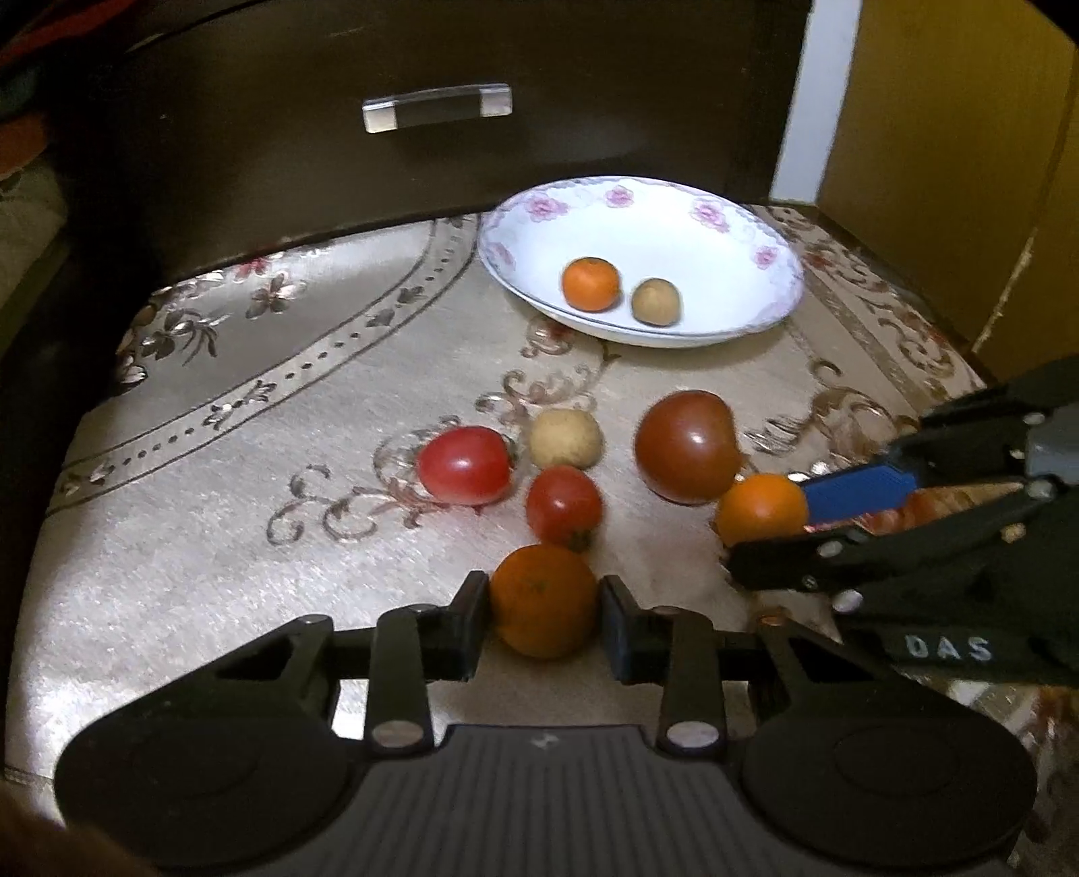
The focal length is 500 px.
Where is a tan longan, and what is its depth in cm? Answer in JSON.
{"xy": [565, 439], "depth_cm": 18.4}
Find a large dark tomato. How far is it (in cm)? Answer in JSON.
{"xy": [688, 447], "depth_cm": 16.6}
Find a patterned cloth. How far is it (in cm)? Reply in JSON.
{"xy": [237, 405], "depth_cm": 21.8}
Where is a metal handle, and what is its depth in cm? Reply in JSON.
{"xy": [437, 106], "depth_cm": 23.7}
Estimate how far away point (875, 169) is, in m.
0.599
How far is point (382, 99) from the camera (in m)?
0.231
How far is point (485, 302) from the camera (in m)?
0.267
